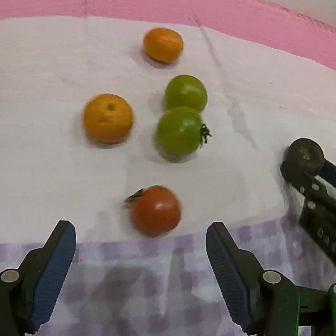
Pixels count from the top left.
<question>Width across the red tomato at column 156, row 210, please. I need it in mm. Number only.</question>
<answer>33</answer>
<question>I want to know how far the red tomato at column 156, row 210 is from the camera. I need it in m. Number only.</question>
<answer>0.151</answer>
